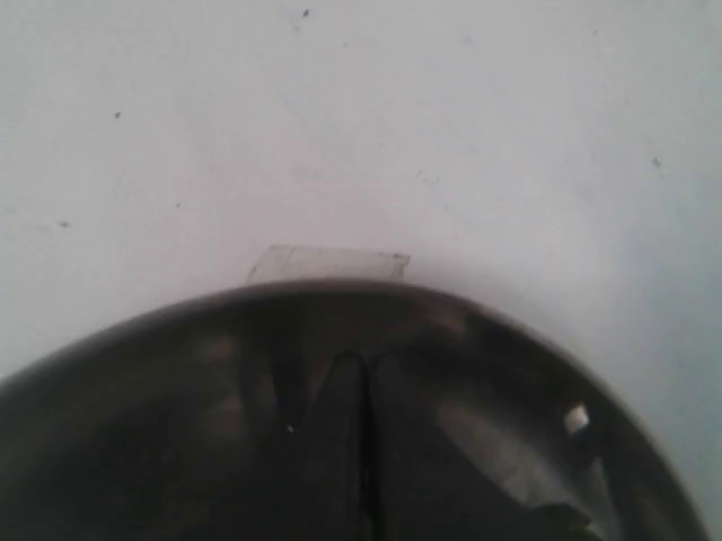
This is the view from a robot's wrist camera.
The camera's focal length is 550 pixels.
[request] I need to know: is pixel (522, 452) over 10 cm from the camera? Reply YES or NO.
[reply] YES.
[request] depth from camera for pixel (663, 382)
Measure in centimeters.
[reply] 20.2
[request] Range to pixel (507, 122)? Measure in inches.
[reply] 7.9
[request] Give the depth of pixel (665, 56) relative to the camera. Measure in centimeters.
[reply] 25.4
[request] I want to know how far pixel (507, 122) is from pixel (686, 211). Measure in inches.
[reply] 3.7
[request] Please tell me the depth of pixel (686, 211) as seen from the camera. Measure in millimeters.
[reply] 233
